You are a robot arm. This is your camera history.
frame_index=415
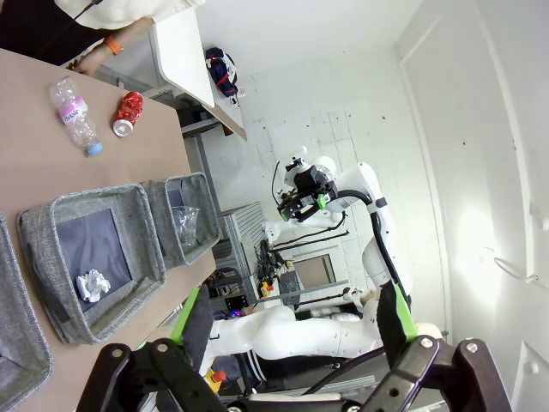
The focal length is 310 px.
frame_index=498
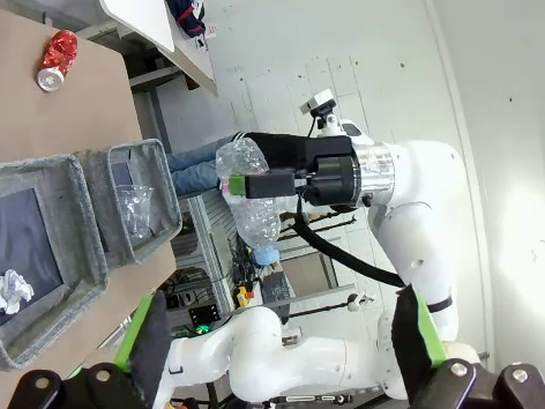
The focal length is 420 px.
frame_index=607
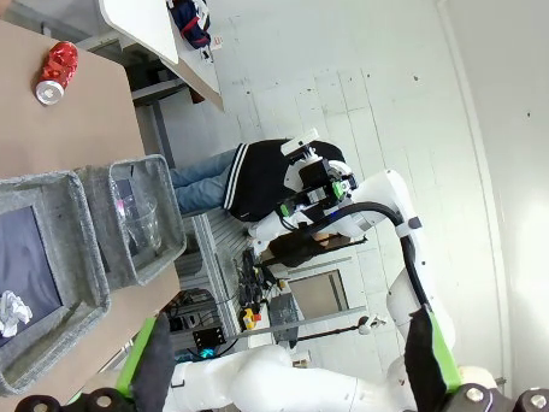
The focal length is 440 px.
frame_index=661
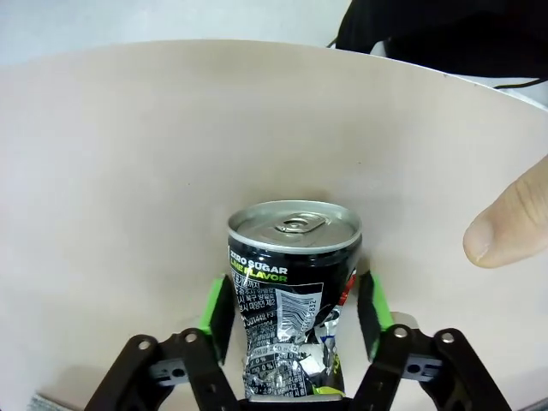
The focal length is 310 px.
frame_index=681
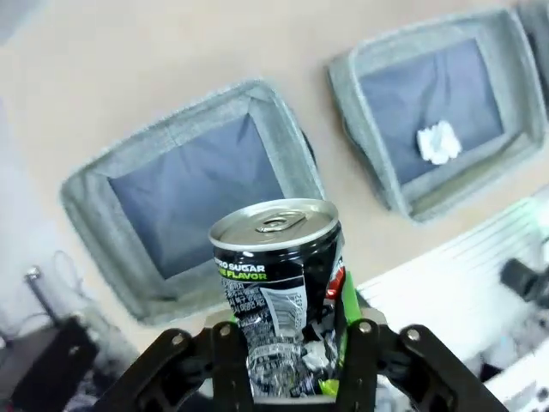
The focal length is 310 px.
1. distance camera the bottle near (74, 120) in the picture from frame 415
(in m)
0.48 m from the camera.
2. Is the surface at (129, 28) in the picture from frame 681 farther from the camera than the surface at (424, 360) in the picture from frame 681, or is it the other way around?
My answer is the surface at (129, 28) in the picture from frame 681.
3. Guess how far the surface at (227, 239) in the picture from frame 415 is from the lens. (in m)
2.08 m from the camera.
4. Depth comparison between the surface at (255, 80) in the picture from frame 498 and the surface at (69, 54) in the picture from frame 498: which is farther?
The surface at (255, 80) in the picture from frame 498, it's more distant.
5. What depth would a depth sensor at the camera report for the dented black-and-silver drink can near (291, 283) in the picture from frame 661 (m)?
About 0.10 m from the camera.
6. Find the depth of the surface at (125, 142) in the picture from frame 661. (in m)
It's about 0.13 m away.
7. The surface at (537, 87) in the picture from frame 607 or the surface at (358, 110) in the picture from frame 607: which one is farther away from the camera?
The surface at (358, 110) in the picture from frame 607 is more distant.
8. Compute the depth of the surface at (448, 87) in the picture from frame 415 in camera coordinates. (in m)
Maybe 2.38 m.
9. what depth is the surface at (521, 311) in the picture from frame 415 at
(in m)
The surface at (521, 311) in the picture from frame 415 sits about 1.81 m away.
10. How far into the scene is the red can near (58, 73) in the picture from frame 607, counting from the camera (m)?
The red can near (58, 73) in the picture from frame 607 sits about 0.67 m away.
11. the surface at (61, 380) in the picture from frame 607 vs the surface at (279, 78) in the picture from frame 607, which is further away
The surface at (279, 78) in the picture from frame 607 is further.
